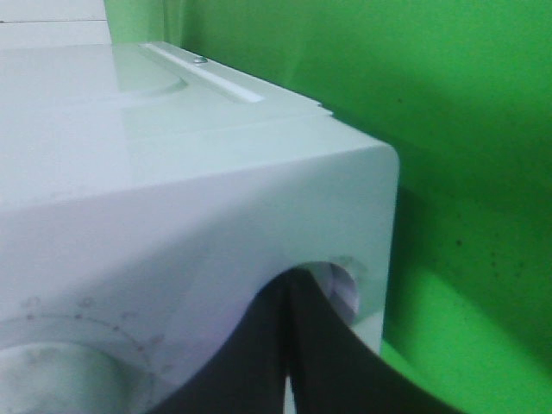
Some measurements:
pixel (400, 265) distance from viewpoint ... 14 cm
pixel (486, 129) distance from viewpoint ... 10 cm
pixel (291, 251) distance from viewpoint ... 11 cm
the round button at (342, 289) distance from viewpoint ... 12 cm
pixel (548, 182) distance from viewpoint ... 9 cm
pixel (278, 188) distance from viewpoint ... 10 cm
